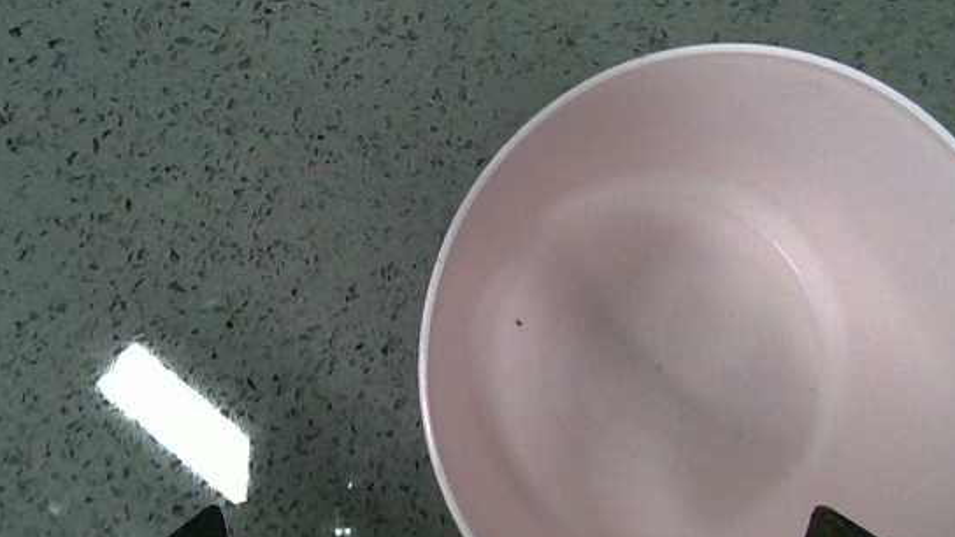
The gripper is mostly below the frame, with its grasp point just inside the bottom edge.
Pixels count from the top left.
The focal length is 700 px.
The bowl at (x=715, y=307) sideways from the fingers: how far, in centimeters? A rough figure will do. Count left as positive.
-6
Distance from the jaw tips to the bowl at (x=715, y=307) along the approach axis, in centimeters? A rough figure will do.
8
